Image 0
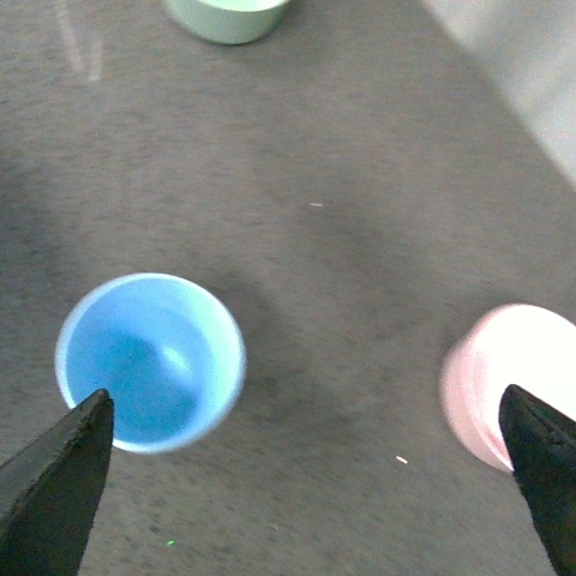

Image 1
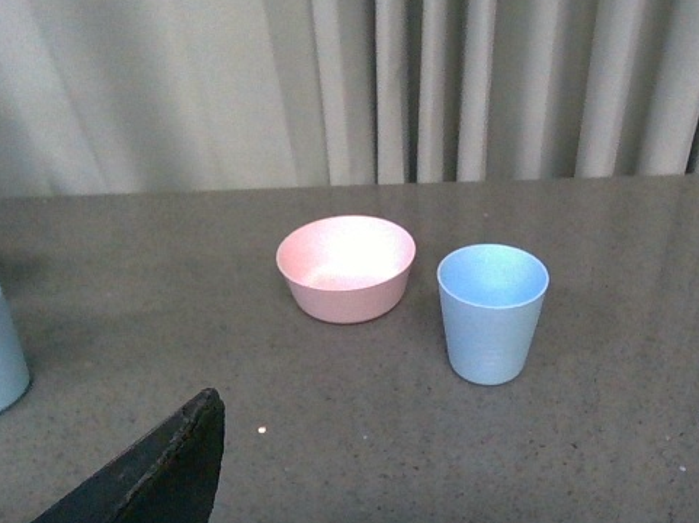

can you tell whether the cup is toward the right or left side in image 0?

left

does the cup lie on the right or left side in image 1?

right

